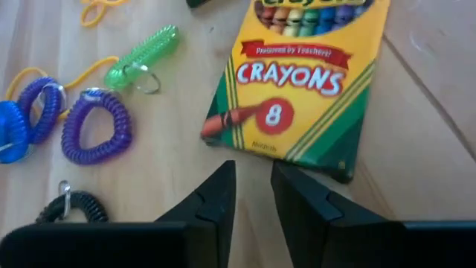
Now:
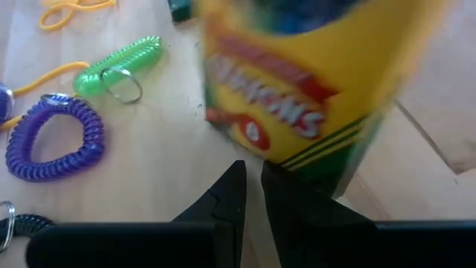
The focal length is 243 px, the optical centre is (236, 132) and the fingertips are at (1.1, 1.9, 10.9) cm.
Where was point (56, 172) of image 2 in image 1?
[96, 157]
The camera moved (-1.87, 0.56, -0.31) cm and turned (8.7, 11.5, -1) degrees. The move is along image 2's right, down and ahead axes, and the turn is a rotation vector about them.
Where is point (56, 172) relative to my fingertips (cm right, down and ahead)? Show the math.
In image 1: (96, 157)
Lens distortion: small
Without the rotation = (96, 157) rotated by (-8.7, -11.5, 1) degrees = (15, 199)
Shift in x = 15 - 56 = -41 px
Pixels from centre = 15 - 236 = -221 px
Depth = (focal length * move right - pixels from centre * move ahead) / shift = (243 * (-1.87) - (-221) * (-0.31)) / (-41) = (-454.41 - 68.51) / (-41) = -522.92 / (-41) = 12.8 cm
Right of the camera ≈ -9.7 cm
Down from the camera ≈ 2.1 cm
From the fingertips = (right, down, depth) - fingertips = (-9.7, 2.1, 12.8) - (1.1, 1.9, 10.9) = (-10.8, 0.2, 1.9) cm
Between the fingers? no
